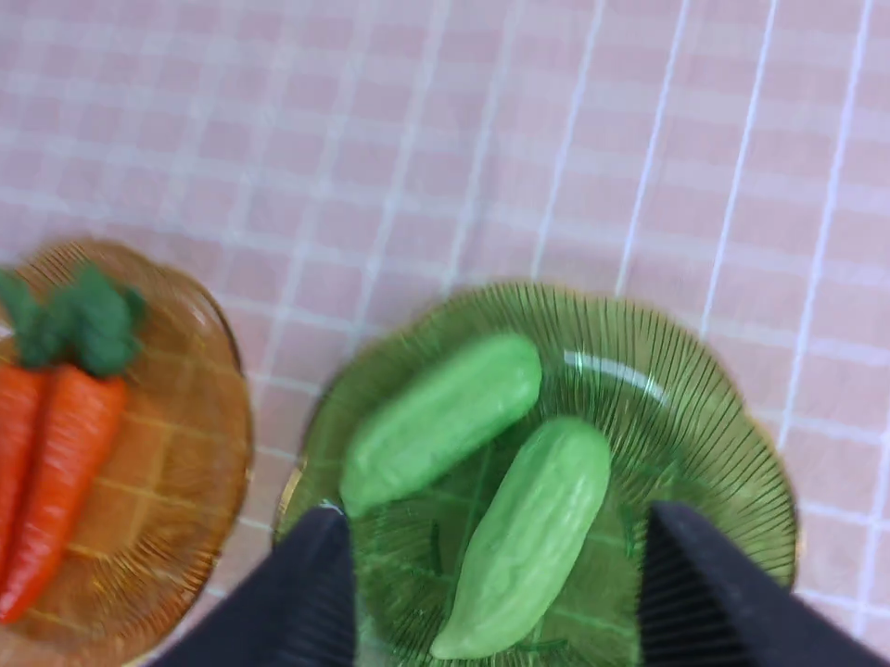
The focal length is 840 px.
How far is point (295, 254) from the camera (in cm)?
45.9
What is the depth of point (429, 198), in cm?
44.6
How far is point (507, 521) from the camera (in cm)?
33.0
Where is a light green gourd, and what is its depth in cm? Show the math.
Position in the image: (532, 529)
Edges: (479, 524), (570, 570)
Span in the image = sqrt((570 - 479)^2 + (570 - 524)^2) = 102 px
True span ≈ 4.0 cm
Distance = focal length * true span / span in the image = 840 * 4.0 / 102 = 32.9 cm
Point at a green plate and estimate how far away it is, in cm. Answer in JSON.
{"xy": [635, 376], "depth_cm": 38.9}
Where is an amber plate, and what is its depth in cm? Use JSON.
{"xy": [170, 487], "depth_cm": 45.1}
